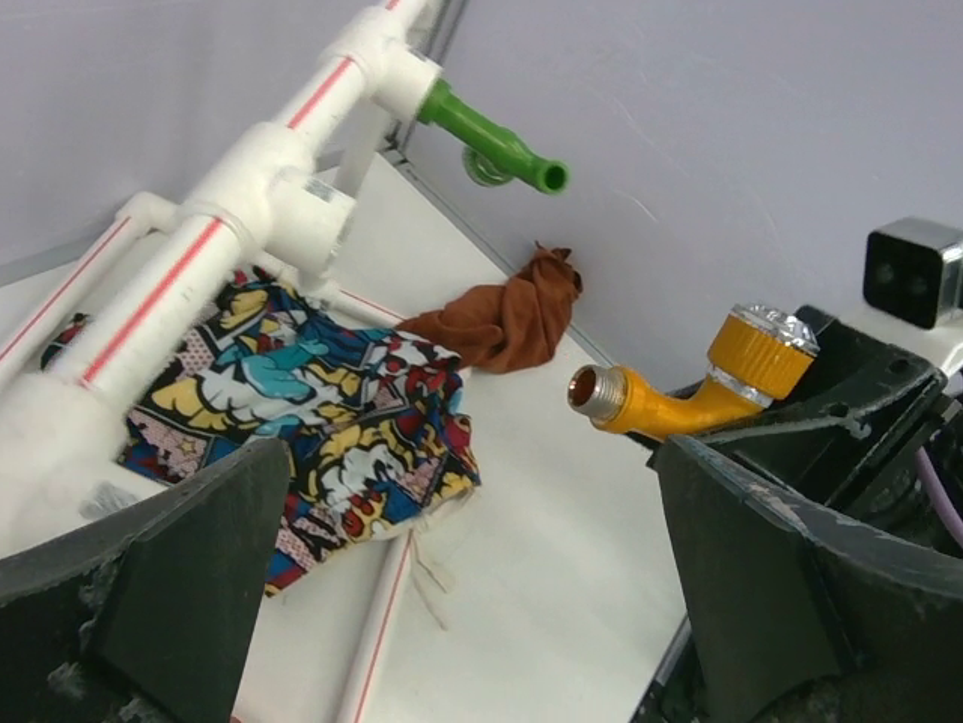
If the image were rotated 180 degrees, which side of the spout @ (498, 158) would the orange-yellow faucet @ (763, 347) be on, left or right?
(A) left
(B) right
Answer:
(A)
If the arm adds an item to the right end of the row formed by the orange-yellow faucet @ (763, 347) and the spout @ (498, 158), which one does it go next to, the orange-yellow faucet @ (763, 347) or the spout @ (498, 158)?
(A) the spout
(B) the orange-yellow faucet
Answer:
(B)
